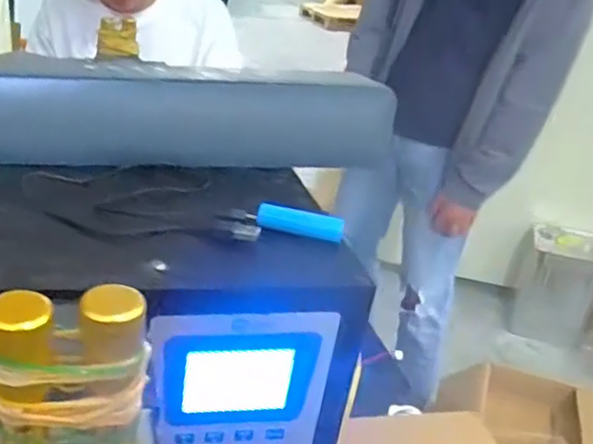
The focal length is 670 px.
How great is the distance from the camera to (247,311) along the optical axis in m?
0.366

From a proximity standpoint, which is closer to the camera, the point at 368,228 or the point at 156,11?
the point at 156,11

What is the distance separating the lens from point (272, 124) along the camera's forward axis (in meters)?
0.490

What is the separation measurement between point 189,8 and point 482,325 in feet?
5.576

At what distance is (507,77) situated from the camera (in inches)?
54.85

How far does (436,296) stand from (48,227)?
1347 millimetres

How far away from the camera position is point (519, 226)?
2395 mm

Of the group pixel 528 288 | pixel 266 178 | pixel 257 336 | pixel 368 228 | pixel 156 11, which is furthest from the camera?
pixel 528 288

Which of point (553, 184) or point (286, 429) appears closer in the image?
point (286, 429)

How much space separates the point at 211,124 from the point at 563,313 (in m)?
1.933

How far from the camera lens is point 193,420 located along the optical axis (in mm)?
387

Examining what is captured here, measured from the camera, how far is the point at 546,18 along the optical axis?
133.6 cm

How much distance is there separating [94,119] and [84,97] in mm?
17

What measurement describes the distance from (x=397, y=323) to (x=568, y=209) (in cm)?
90.6

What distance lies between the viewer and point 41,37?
134.4 cm

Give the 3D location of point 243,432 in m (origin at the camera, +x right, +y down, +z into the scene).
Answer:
(-0.033, 0.128, 0.403)

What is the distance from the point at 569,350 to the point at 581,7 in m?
1.194

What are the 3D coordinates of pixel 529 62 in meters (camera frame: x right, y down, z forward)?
(0.433, -0.302, 1.382)

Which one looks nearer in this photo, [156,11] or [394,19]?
[156,11]

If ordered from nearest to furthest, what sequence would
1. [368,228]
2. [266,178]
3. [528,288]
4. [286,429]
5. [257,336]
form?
[257,336] < [286,429] < [266,178] < [368,228] < [528,288]

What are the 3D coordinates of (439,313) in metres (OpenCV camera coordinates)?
(0.325, 0.217, 1.637)

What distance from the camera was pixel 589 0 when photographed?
1.319m

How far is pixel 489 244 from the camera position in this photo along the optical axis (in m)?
2.459
